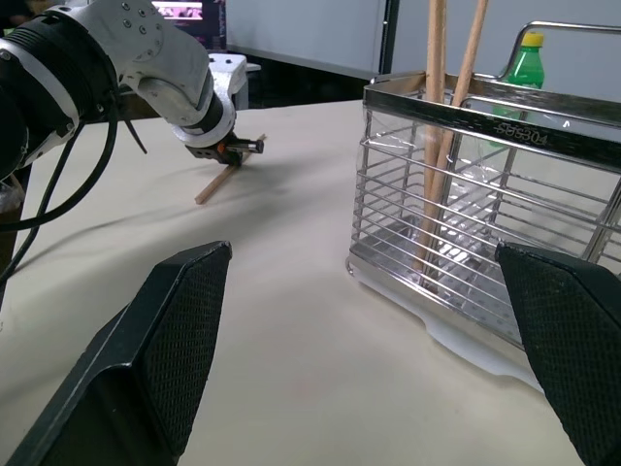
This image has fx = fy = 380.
Q1. Give me the depth of the point at 440,158. Report lengths in centimetres. Just the number.
A1. 20.4

Q2. Give me the depth of the point at 522,271. Report lengths in centimetres. Just the number.
A2. 9.0

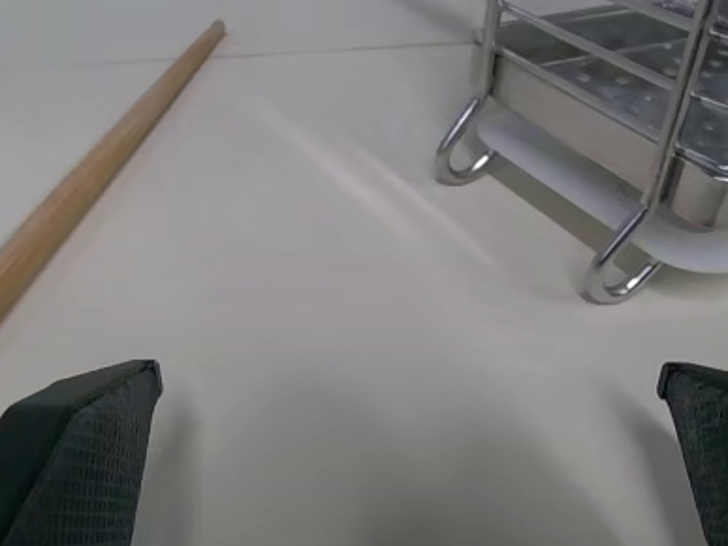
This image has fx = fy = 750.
Q3. Give me the depth of the point at 601,405. Report lengths in centimetres. Just the number.
A3. 12.7

Q4. Give me the depth of the point at 664,458. Report lengths in centimetres. Just the number.
A4. 11.7

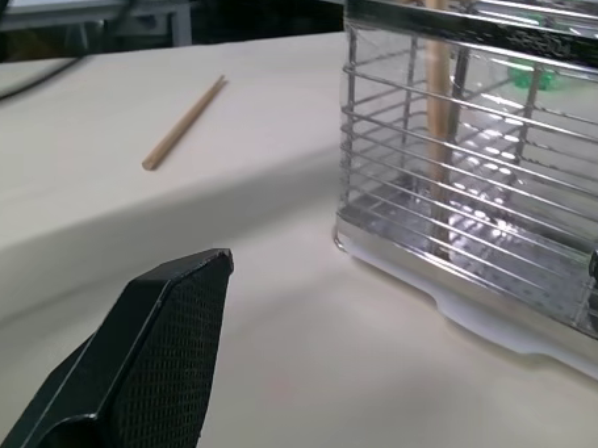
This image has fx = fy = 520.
Q5. Give me the depth of the point at 438,42. Report lengths in centimetres. Just the number.
A5. 20.0

Q6. Give me the depth of the point at 128,406. Report lengths in centimetres. Just the number.
A6. 6.1

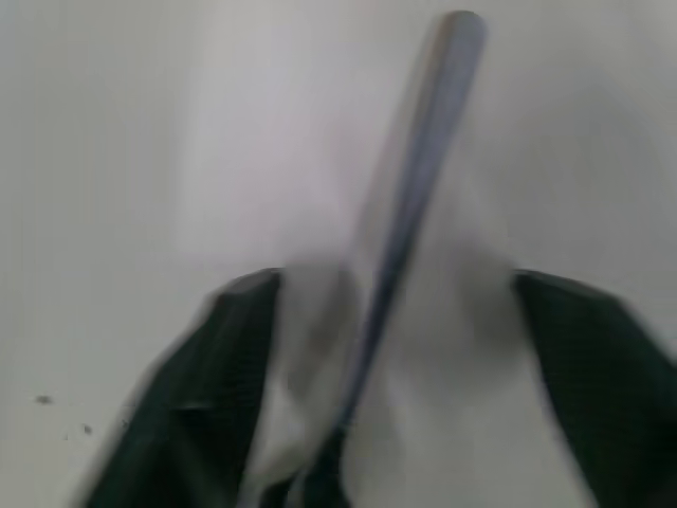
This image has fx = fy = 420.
Q7. Give me the depth of the point at 556,439. Report lengths in centimetres. Just the number.
A7. 8.8

Q8. Give me the depth of the point at 374,339. Report lengths in centimetres. Just the number.
A8. 10.0

